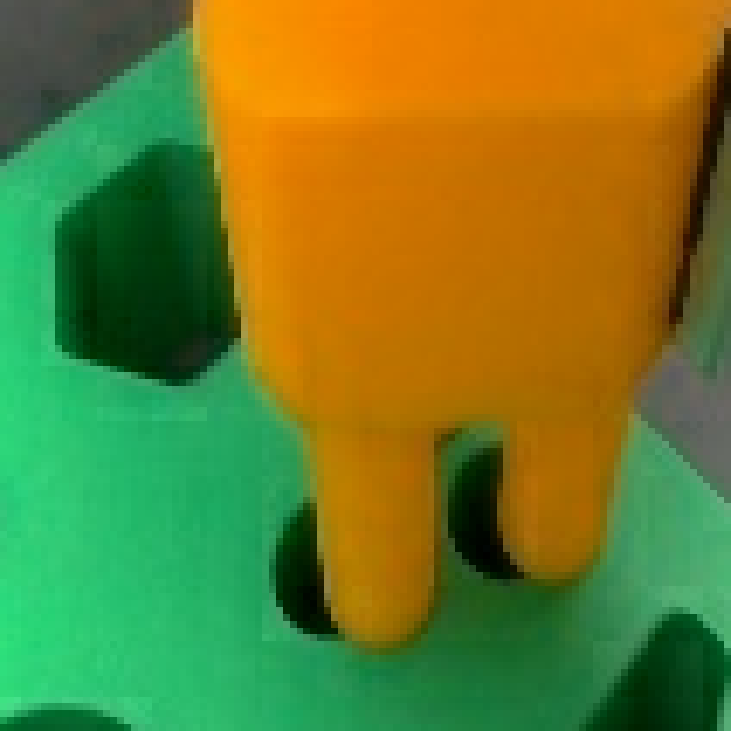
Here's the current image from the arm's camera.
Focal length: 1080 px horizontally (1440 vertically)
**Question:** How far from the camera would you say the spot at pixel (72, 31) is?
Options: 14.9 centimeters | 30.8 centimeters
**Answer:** 30.8 centimeters

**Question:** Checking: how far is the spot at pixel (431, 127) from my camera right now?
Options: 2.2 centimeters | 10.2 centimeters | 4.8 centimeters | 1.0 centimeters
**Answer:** 10.2 centimeters

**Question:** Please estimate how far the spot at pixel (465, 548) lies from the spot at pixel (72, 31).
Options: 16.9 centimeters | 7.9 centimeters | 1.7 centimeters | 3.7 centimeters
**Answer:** 16.9 centimeters

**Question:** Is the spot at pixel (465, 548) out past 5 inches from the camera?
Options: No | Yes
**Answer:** Yes

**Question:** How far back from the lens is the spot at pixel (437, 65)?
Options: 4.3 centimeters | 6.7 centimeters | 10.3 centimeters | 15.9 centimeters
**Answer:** 10.3 centimeters

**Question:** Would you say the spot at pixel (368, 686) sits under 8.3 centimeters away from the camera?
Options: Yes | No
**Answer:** No

